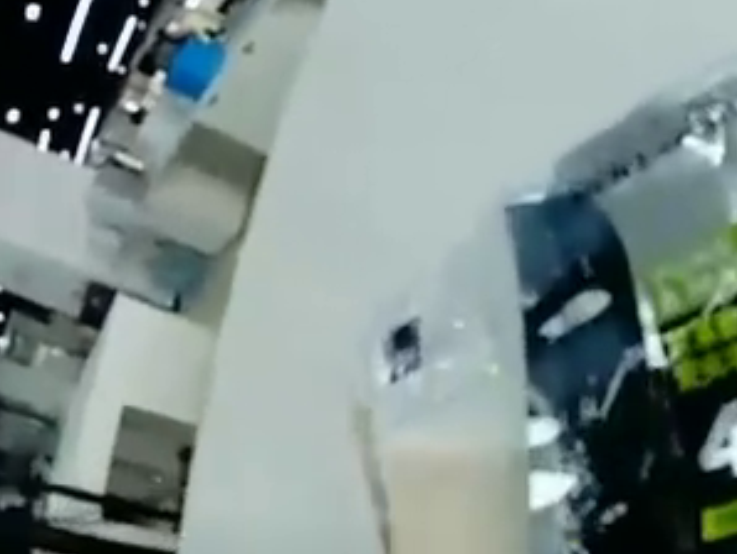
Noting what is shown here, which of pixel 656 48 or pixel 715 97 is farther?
pixel 656 48

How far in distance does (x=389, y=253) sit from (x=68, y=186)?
14.856ft

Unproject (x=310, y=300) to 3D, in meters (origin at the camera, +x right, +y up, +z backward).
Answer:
(-0.034, -0.013, -0.303)

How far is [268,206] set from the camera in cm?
47.4

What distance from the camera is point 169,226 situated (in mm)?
3457

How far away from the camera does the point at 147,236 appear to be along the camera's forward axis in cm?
370.1

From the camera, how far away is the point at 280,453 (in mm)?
259

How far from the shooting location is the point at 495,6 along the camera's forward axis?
0.271 m

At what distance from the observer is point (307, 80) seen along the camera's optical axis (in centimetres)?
58.2

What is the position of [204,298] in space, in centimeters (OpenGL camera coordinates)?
(-117.9, -12.6, -359.5)

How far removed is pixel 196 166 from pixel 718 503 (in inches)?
143.82

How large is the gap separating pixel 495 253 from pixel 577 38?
0.352 feet

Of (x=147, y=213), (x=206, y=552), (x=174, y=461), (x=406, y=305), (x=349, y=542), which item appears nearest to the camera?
(x=349, y=542)

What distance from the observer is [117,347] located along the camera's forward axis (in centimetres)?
162.9

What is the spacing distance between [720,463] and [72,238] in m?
4.455

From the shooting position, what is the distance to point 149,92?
4777 millimetres

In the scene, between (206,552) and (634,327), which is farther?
(206,552)
